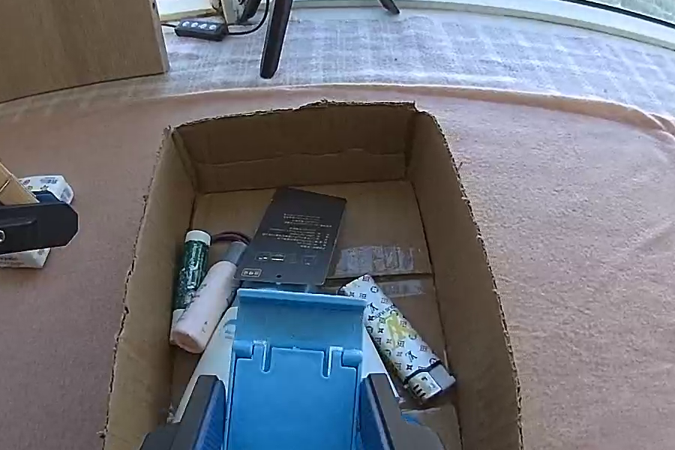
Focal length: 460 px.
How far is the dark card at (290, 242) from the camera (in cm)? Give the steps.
Real span: about 5.1 cm
Endpoints: (254, 235), (336, 251)
Span in pixels = sqrt((336 - 254)^2 + (251 - 235)^2) = 84 px
Distance from the camera = focal length * real span / span in pixels = 460 * 5.1 / 84 = 27.9 cm
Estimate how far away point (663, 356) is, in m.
0.22
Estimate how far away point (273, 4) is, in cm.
37.9
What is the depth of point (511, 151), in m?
0.33
